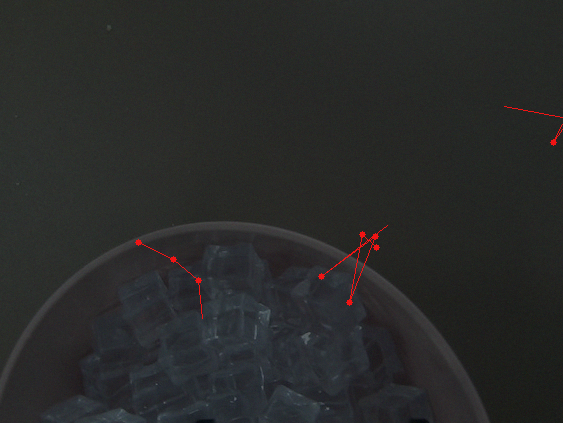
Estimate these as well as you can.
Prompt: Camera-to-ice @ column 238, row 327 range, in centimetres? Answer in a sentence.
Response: The camera sees the ice @ column 238, row 327 at a depth of 18.8 centimetres.

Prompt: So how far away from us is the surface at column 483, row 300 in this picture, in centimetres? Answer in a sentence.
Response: The surface at column 483, row 300 lies at roughly 23.1 centimetres from the camera.

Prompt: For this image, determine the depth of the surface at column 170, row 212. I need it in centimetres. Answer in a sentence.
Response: The surface at column 170, row 212 appears at a camera distance of 26.9 centimetres.

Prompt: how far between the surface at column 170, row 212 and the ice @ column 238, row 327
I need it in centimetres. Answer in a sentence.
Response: A straight line from the surface at column 170, row 212 to the ice @ column 238, row 327 would be 11.0 centimetres long.

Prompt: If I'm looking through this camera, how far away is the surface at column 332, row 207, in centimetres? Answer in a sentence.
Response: In camera coordinates, the surface at column 332, row 207 has a depth of 25.1 centimetres.

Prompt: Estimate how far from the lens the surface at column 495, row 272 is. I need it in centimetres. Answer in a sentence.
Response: The surface at column 495, row 272 has a depth from the camera of 23.1 centimetres.

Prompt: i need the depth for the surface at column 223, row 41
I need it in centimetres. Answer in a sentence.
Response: The surface at column 223, row 41 appears at a camera distance of 27.3 centimetres.

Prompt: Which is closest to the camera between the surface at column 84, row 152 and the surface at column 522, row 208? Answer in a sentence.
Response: When the surface at column 84, row 152 and the surface at column 522, row 208 are compared by distance to the camera, the closer is the surface at column 522, row 208.

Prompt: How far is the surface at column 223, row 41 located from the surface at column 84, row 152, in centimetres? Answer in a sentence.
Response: A string stretched from the surface at column 223, row 41 to the surface at column 84, row 152 would measure 12.2 centimetres.

